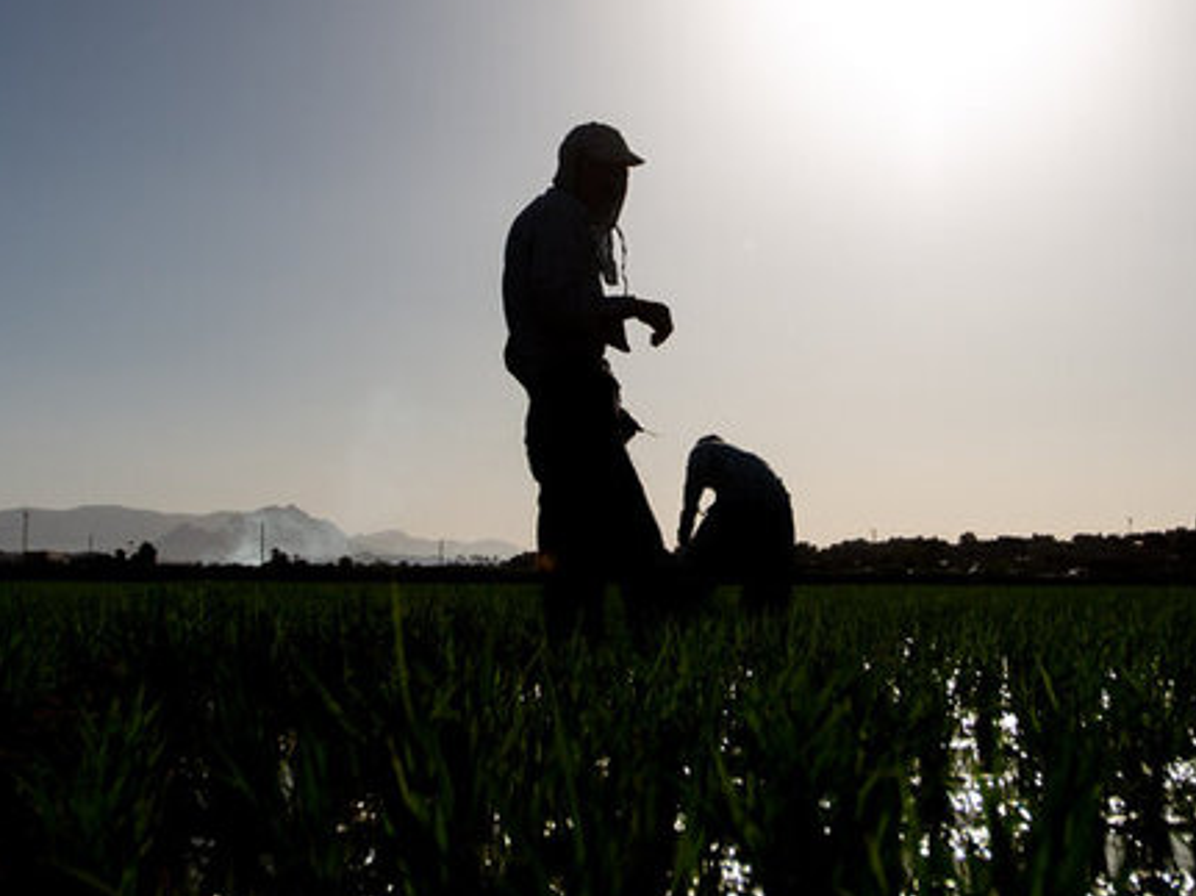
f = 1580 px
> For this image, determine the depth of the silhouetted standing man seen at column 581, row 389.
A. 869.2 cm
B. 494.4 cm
B. 494.4 cm
